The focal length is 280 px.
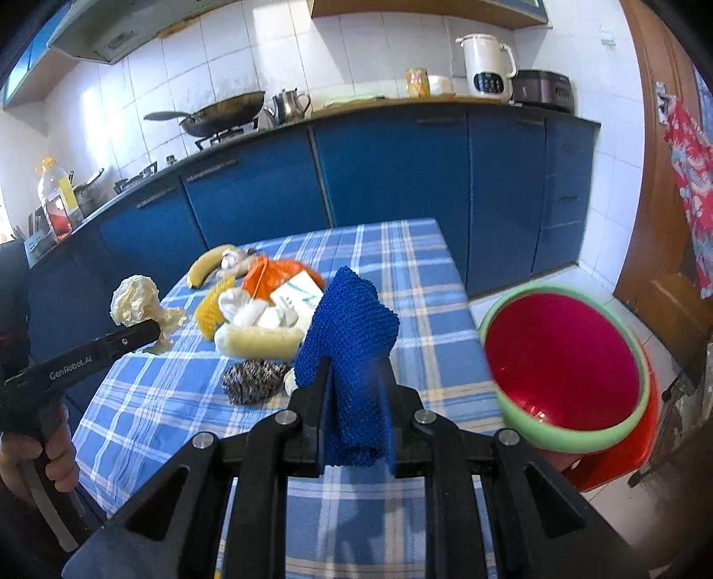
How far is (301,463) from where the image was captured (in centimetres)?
6.2

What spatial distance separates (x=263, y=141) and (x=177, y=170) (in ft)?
0.841

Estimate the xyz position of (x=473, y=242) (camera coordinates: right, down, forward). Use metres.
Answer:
(0.431, -0.190, 0.913)

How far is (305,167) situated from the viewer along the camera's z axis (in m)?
0.666

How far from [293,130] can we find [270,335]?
0.588 m

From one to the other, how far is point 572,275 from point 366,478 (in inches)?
56.75

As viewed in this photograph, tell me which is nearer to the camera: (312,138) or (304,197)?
(312,138)

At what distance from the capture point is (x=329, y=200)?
733 millimetres

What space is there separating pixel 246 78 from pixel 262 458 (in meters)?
1.303

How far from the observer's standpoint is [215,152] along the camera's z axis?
0.583m

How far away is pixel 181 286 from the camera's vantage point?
19.67 inches

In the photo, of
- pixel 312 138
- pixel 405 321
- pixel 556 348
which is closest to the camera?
pixel 405 321

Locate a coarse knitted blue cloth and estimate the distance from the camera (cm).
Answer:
(352, 330), 12.3 cm

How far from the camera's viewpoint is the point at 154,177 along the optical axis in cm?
55.9

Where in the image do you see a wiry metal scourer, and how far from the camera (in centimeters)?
(254, 381), 23.3 centimeters

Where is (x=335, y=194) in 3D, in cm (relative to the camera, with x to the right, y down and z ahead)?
(-5.3, -28.0, 72.6)

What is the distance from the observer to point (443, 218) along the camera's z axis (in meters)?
0.833

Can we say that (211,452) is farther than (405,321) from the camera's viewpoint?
No

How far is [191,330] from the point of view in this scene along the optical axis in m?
0.365
